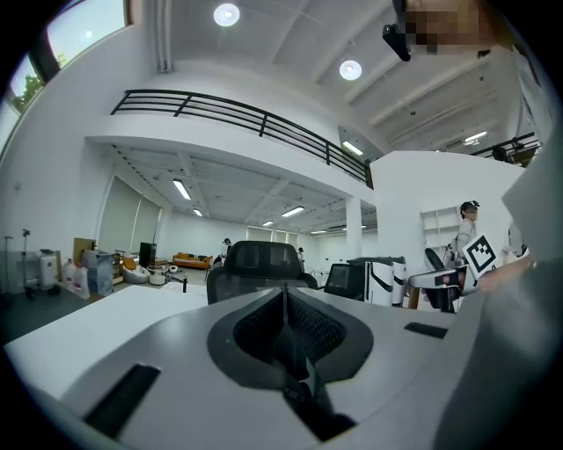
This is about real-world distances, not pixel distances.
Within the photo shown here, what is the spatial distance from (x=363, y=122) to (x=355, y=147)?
1173 mm

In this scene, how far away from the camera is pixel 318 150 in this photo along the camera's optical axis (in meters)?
2.608

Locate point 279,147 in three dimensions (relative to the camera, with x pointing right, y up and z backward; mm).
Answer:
(-50, 1215, -1918)

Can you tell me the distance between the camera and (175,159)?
2.012 metres

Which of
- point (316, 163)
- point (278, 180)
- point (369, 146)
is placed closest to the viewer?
point (316, 163)

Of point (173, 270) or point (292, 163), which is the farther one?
point (173, 270)

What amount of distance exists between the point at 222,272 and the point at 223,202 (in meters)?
4.116

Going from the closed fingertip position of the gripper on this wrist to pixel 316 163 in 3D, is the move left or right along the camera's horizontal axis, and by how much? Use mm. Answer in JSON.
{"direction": "right", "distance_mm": 591}

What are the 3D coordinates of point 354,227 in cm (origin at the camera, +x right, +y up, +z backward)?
(143.5, -6.0, -244.0)

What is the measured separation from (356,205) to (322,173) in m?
1.050

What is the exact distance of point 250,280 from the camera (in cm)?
58.2

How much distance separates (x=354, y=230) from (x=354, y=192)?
81.9cm

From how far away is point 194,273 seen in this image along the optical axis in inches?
176.09

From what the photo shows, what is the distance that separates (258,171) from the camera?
98.68 inches

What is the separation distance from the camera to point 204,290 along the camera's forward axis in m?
1.438

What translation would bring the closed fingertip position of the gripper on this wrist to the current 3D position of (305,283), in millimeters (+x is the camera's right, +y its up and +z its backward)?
(102, -228, -483)

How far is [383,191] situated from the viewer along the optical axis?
2735 millimetres

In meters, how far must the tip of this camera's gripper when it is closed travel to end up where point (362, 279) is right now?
2.070

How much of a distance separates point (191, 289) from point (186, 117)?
261.6cm

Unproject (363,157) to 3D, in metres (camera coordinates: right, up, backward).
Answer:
(3.708, 3.042, -5.140)

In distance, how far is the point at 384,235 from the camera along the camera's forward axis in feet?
8.529

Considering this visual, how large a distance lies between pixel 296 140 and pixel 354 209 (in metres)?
1.836

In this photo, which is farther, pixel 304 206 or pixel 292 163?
pixel 304 206

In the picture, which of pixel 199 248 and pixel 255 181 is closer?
pixel 255 181

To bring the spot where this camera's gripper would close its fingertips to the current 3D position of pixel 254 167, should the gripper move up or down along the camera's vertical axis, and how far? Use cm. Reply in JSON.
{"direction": "up", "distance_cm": 112.9}

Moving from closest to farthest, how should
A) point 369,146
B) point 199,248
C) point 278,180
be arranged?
point 278,180, point 369,146, point 199,248

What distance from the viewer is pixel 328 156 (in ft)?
8.570
